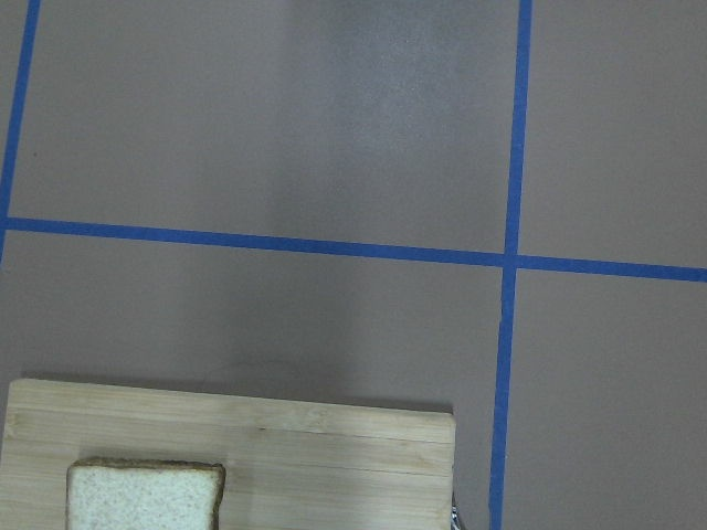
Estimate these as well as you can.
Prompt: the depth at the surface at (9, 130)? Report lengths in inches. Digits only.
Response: 16

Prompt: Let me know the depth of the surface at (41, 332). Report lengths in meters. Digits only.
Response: 0.40

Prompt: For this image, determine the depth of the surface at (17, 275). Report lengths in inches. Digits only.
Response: 16

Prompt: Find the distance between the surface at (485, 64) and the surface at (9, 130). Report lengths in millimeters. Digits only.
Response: 389

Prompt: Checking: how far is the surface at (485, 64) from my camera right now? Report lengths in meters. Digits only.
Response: 0.40

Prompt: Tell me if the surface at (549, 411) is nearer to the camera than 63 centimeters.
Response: Yes.

